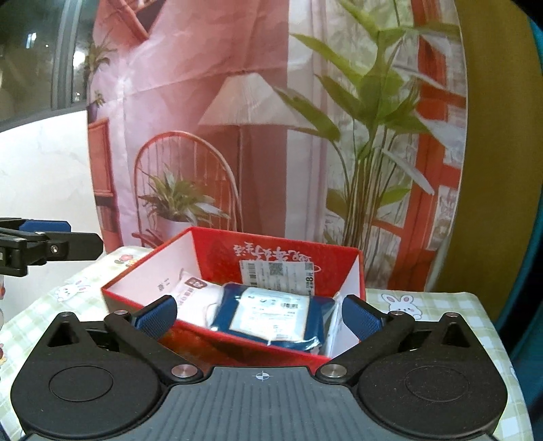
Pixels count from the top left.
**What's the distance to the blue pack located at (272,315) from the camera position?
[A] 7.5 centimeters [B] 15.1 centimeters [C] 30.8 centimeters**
C

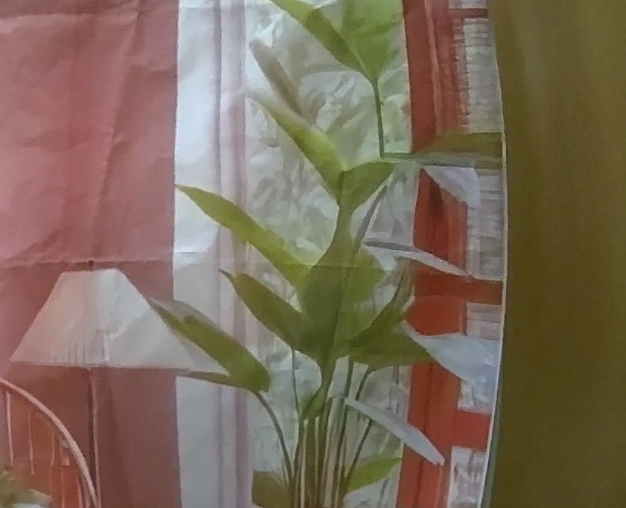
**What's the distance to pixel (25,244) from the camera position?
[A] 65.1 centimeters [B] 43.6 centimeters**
A

